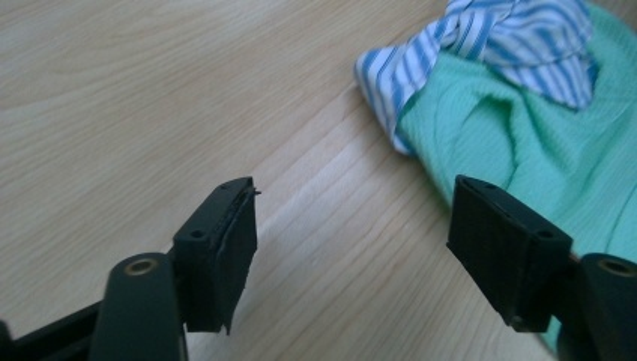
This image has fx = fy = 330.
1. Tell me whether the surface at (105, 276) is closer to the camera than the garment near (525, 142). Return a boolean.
true
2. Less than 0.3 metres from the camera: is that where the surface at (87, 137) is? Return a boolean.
true
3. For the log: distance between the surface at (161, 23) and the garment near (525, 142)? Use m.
0.194 metres
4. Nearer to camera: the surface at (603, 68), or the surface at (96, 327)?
the surface at (96, 327)
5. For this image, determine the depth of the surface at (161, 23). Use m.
0.169 metres
